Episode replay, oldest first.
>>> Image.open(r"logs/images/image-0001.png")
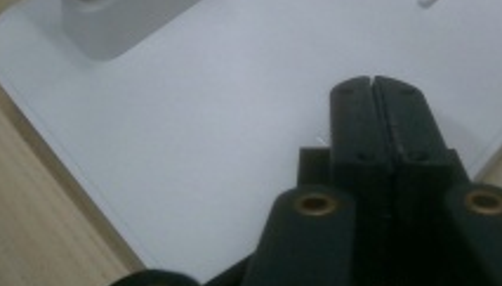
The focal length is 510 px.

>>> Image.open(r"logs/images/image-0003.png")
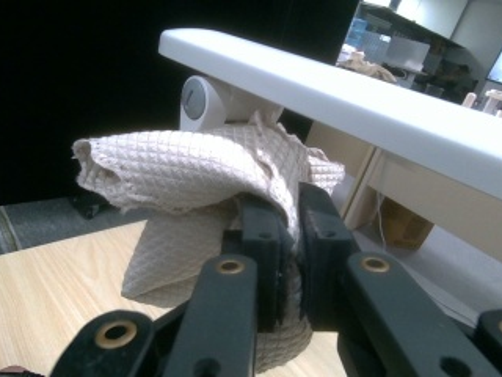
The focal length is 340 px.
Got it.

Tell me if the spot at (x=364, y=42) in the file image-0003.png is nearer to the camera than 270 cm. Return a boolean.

false

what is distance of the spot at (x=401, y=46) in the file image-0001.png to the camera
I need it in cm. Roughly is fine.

13 cm

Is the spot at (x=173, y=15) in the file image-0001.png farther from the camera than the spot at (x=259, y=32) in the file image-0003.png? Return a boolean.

false

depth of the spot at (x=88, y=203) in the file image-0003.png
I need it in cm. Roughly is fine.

148 cm

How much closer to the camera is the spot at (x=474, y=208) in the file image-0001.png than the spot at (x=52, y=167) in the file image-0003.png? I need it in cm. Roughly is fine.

106 cm

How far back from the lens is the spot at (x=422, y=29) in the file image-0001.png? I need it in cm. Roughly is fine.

13 cm

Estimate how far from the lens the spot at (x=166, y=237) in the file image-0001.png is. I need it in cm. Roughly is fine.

11 cm

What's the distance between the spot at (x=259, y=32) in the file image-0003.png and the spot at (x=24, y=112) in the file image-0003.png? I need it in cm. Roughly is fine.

82 cm

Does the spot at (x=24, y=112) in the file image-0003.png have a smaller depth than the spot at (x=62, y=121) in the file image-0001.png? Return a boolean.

false

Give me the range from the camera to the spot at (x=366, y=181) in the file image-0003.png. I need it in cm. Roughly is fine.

175 cm

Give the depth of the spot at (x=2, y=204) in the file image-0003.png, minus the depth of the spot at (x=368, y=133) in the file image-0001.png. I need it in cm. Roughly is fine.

106 cm

